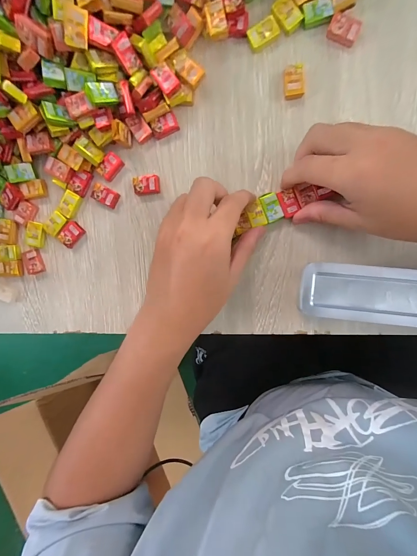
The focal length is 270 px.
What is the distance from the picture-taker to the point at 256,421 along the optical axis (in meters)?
0.339

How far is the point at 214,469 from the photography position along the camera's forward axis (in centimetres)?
27.2

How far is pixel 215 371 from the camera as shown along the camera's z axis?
1.594 ft

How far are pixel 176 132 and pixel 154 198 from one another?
68mm

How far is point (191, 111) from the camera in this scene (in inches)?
11.09

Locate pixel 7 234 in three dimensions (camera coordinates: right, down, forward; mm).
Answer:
(-224, -48, 322)

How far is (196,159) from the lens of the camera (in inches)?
11.19

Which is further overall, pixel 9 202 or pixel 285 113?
pixel 9 202

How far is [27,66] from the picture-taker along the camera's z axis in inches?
10.09

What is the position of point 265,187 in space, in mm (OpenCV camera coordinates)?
(58, -89, 272)

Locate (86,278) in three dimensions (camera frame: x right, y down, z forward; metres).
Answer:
(-0.136, 0.001, 0.316)

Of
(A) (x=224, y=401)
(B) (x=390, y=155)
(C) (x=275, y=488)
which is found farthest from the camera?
(A) (x=224, y=401)

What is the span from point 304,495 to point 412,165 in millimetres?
266

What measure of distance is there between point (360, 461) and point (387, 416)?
6.3 cm

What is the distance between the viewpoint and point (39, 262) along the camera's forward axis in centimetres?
31.9

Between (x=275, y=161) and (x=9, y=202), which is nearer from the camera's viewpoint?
(x=275, y=161)

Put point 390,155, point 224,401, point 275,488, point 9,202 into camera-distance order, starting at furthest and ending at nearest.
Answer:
point 224,401 > point 9,202 > point 275,488 > point 390,155

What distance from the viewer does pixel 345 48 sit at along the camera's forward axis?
0.253 meters

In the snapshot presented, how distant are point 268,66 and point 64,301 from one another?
12.74 inches

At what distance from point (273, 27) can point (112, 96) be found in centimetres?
16.0

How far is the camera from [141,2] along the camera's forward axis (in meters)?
0.244

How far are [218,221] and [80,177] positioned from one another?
0.559 ft

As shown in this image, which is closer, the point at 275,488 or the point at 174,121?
the point at 275,488
